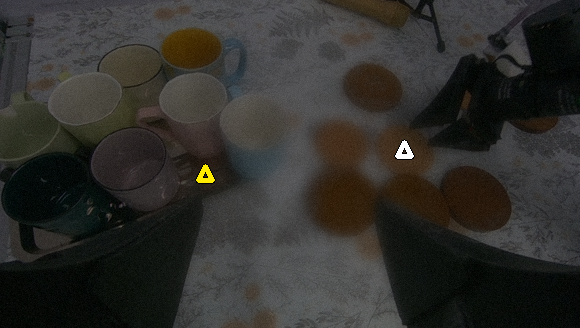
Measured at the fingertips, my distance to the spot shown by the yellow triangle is 12.6 inches.
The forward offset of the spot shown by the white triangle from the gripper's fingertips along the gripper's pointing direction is 10.2 inches.
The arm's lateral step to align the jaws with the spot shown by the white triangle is 7.6 inches right.
